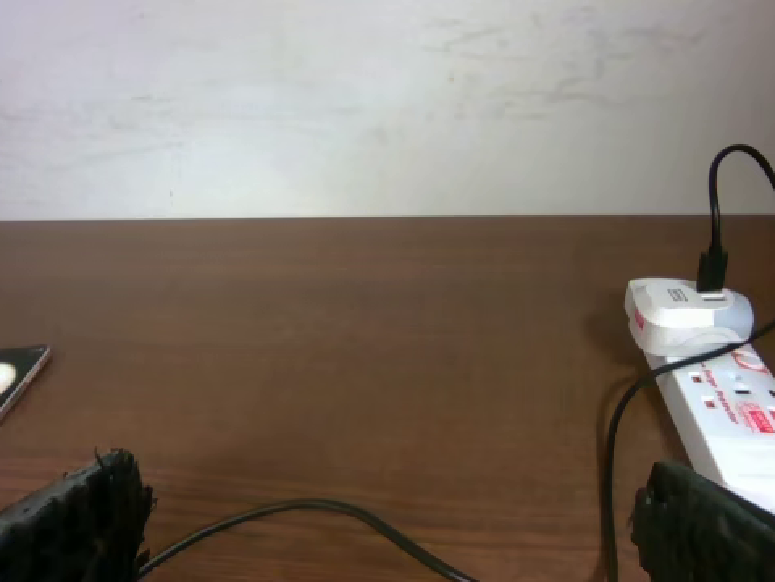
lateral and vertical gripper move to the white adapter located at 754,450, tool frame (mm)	right: 188 and down: 120
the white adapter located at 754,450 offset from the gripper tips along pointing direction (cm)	14.4
